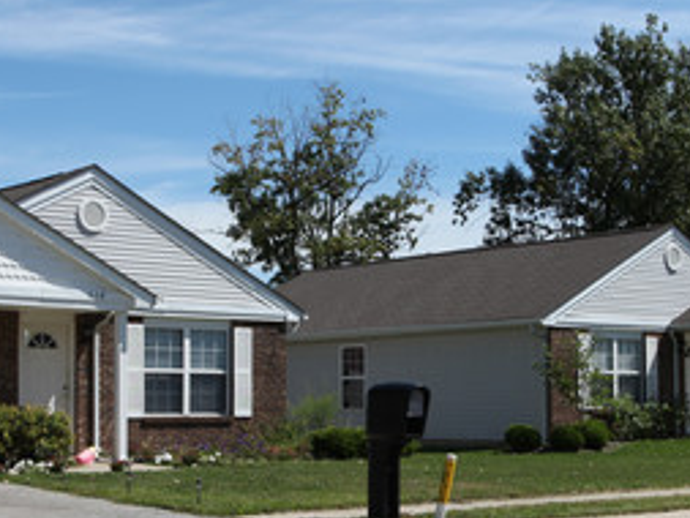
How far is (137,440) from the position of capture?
25.5 metres

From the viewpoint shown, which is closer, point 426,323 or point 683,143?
point 426,323

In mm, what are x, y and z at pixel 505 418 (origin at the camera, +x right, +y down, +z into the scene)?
(3631, 3598, 32350)

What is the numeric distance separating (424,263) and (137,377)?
14.9m

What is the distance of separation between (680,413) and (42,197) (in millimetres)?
15951

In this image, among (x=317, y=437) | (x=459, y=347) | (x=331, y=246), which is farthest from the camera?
(x=331, y=246)

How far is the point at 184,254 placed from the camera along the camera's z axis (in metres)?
26.9

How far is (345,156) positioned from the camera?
5527 centimetres

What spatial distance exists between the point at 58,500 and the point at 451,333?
17484 mm

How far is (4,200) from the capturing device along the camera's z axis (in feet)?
74.6

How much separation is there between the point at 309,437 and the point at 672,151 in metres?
33.9

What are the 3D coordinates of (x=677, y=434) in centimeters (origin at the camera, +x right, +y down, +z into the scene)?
(778, 411, 3345)

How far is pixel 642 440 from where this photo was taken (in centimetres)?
3253

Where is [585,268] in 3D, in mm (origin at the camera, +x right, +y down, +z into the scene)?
(5621, 227, 33661)

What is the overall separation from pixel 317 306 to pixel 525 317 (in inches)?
353

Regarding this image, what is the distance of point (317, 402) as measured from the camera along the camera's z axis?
97.4ft

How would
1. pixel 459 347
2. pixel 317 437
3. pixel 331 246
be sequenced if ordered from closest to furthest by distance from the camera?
pixel 317 437
pixel 459 347
pixel 331 246

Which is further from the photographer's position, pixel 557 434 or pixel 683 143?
pixel 683 143

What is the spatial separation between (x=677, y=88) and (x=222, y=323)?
38681mm

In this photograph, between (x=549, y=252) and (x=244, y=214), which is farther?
(x=244, y=214)

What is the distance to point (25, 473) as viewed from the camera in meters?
21.2

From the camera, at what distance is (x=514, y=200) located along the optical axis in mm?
63443

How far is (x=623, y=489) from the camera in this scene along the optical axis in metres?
20.7
